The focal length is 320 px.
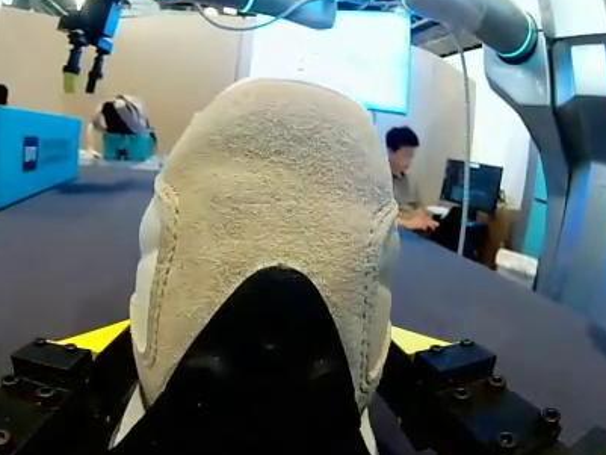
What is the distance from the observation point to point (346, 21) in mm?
1692

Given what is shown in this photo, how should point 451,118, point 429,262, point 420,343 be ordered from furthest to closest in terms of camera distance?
point 451,118, point 429,262, point 420,343

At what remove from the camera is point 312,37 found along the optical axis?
1782mm

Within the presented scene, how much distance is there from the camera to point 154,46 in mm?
1948

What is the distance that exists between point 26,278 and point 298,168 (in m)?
0.229

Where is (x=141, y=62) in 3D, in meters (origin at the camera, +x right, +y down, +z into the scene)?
(-1.192, -1.248, 1.957)

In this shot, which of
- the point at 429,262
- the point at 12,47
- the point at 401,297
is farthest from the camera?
the point at 12,47

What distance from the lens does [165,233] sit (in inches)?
2.29

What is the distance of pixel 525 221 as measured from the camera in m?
2.294

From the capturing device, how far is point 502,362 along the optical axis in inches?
6.75

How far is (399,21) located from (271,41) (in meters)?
0.864

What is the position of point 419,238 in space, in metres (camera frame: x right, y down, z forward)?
(0.194, 0.019, 0.507)

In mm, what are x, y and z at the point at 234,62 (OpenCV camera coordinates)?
(-480, -1231, 2125)

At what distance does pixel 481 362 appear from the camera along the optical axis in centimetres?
7.1

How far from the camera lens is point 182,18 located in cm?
194.2

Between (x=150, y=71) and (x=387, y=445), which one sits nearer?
(x=387, y=445)

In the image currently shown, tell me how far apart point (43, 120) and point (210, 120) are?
1.768 ft

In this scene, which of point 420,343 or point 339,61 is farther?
point 339,61

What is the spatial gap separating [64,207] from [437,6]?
0.637 m

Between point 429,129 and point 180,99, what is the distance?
6.702ft

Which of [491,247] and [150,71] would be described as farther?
[491,247]

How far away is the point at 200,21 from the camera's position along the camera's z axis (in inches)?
77.83

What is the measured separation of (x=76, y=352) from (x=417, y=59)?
9.413 ft
